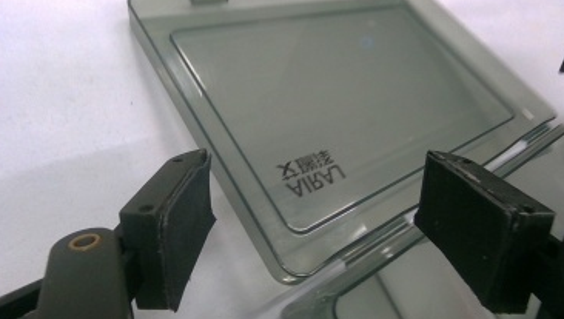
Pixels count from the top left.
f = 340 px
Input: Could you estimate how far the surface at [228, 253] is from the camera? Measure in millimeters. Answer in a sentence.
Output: The depth of the surface at [228, 253] is 124 millimeters.
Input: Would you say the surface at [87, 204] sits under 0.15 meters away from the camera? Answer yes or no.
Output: Yes
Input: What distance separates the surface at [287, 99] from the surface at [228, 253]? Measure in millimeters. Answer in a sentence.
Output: The actual distance between the surface at [287, 99] and the surface at [228, 253] is close to 81 millimeters.
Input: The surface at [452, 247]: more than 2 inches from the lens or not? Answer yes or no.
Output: Yes
